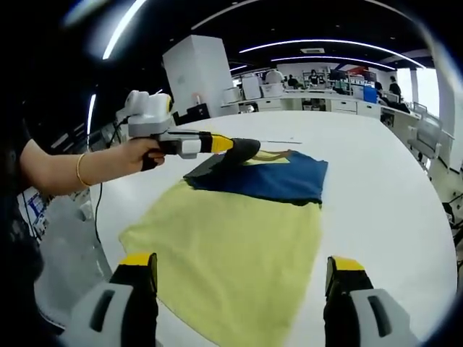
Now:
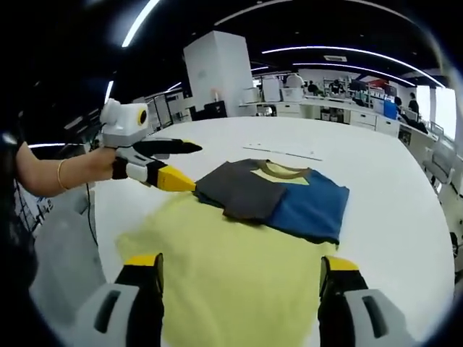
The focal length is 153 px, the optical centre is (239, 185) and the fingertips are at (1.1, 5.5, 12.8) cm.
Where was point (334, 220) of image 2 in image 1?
[315, 186]
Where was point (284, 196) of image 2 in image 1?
[269, 173]
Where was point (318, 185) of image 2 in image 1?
[298, 162]
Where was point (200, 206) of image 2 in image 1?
[195, 192]
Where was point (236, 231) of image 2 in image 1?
[230, 207]
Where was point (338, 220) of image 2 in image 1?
[319, 185]
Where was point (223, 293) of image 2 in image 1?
[225, 259]
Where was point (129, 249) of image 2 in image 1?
[132, 239]
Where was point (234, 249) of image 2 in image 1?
[230, 221]
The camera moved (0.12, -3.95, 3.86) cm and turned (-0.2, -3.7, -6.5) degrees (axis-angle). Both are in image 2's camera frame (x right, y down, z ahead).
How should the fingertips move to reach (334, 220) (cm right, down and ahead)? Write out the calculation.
Same point in image 1: (315, 186)
Lens distortion: too large to triangulate
Depth ≈ 21.1 cm
Right of the camera ≈ 15.6 cm
Down from the camera ≈ 5.7 cm
Offset = (right, down, depth) - fingertips = (15.6, 5.7, 21.1) - (1.1, 5.5, 12.8) = (14.5, 0.2, 8.3) cm
Between the fingers? no
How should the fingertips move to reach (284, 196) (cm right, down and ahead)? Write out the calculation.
Same point in image 1: (269, 173)
Lens distortion: small
Corrected for the turn = (269, 173) rotated by (0.2, 3.7, 6.5) degrees = (281, 176)
Shift in y = 176 - 196 = -20 px
Pixels from centre = 176 - 185 = -9 px
Depth = (focal length × move down - pixels from centre × move ahead) / shift = (153 × (-3.95) - (-9) × 3.86) / (-20) = (-604.35 - (-34.74)) / (-20) = -569.61 / (-20) = 28.5 cm
Right of the camera ≈ 8.7 cm
Down from the camera ≈ 2.0 cm
Offset = (right, down, depth) - fingertips = (8.7, 2.0, 28.5) - (1.1, 5.5, 12.8) = (7.6, -3.5, 15.7) cm
Between the fingers? no
